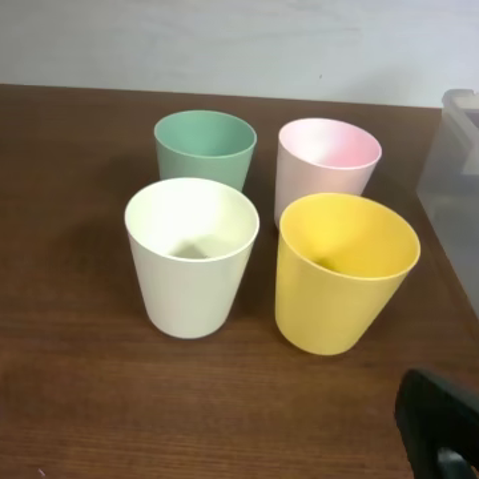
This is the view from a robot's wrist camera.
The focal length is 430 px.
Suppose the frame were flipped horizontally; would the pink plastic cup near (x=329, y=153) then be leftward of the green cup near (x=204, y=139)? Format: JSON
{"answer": "yes"}
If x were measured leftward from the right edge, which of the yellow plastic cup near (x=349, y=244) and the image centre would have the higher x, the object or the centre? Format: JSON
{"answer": "the centre"}
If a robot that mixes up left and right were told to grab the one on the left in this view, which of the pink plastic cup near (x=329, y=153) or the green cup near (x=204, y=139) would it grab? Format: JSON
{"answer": "the pink plastic cup"}
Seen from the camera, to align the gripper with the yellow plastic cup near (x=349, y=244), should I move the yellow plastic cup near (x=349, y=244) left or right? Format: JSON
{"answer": "left"}
